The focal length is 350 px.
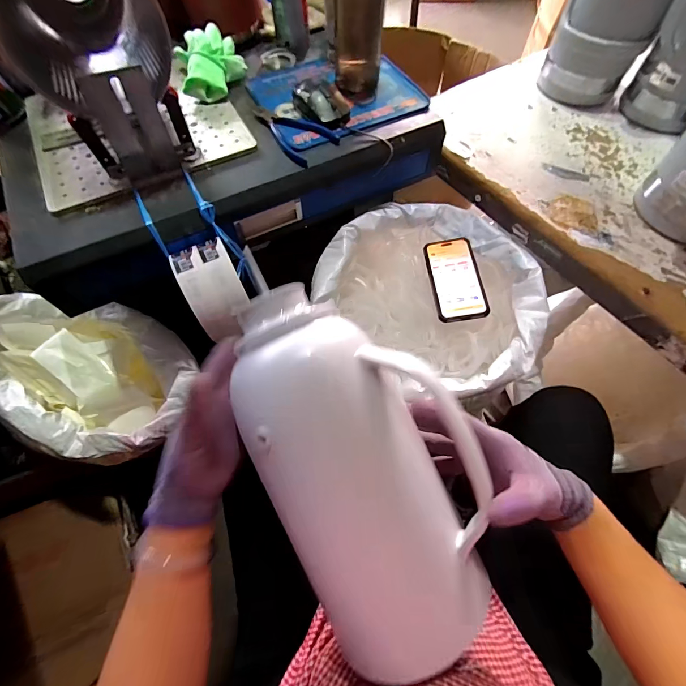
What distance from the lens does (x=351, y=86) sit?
589 mm

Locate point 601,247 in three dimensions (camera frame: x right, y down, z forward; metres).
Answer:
(0.389, -0.144, 0.528)

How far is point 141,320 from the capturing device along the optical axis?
2.218ft

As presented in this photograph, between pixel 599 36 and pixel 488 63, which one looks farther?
pixel 488 63

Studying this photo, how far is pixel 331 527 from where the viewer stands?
27.6 cm

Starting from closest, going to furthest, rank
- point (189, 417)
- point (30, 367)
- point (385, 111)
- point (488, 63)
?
1. point (189, 417)
2. point (385, 111)
3. point (30, 367)
4. point (488, 63)

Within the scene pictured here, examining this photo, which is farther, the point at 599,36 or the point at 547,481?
the point at 599,36

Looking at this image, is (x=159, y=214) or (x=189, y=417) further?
(x=159, y=214)

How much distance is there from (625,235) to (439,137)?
12.90 inches

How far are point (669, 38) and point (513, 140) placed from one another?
0.857ft

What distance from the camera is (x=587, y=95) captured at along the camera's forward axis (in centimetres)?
70.7

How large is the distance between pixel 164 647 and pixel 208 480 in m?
0.139

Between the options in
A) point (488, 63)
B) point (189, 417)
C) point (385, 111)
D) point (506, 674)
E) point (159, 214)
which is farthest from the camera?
point (488, 63)

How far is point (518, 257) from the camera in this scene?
58.5 cm

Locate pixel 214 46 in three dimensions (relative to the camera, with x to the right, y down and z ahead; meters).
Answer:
(-0.206, -0.476, 0.563)

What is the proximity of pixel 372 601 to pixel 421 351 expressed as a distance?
0.398 m

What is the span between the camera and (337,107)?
0.535 metres

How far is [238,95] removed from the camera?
58.7cm

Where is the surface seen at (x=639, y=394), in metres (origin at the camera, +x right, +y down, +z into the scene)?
(0.634, 0.111, 0.750)

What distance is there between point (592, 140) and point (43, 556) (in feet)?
4.716

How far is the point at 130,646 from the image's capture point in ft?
0.965

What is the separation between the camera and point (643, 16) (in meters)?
0.592

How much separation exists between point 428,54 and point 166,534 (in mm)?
1519
